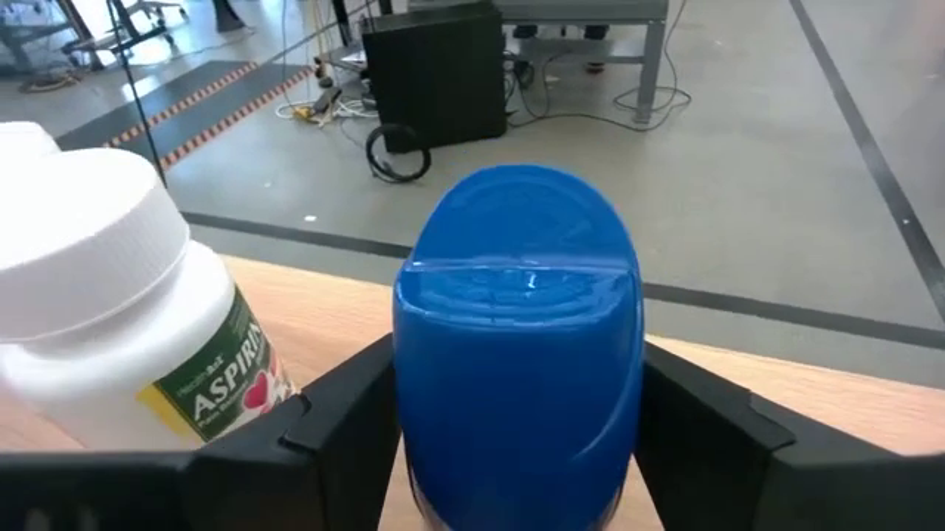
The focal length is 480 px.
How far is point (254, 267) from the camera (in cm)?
22.2
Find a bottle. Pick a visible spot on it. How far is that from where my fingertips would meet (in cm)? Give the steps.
Where the fingertips would meet: at (515, 351), depth ≈ 10.9 cm
Bottle: at (520, 295), depth ≈ 7.7 cm
Ahead = object depth - fingertip depth = 7.7 - 10.9 = -3.2 cm
Right of the fingertips ≈ -0.2 cm
Down from the fingertips ≈ -1.4 cm
Distance = sqrt(ahead^2 + right^2 + down^2) = sqrt((-3.2)^2 + (-0.2)^2 + (-1.4)^2) = 3.5 cm
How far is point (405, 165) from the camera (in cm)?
233.3
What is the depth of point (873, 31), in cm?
301.5
